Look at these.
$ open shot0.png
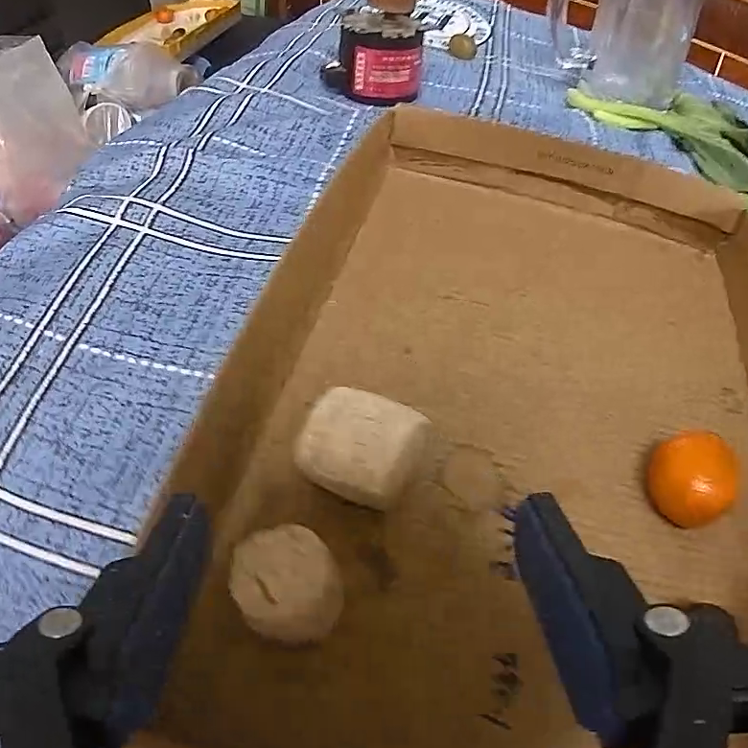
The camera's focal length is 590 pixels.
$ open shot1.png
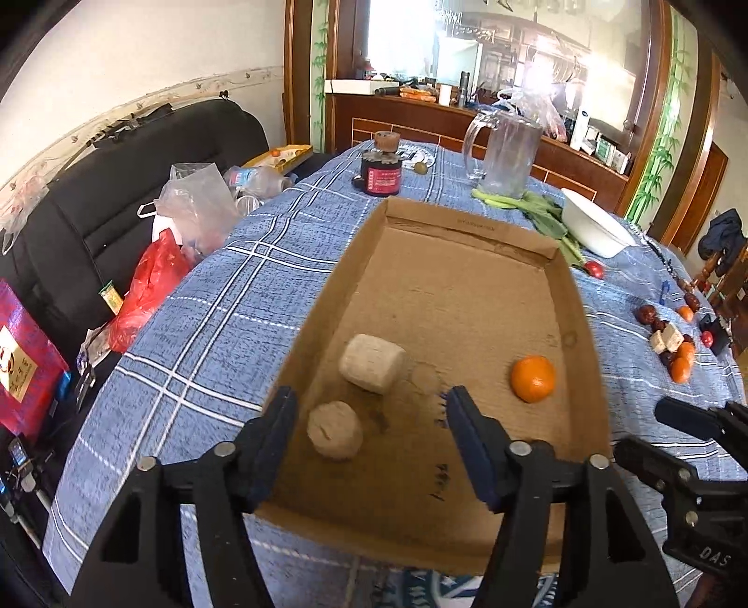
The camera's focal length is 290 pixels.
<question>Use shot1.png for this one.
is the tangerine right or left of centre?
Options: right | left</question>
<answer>right</answer>
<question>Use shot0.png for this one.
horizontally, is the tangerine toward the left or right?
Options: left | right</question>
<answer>right</answer>
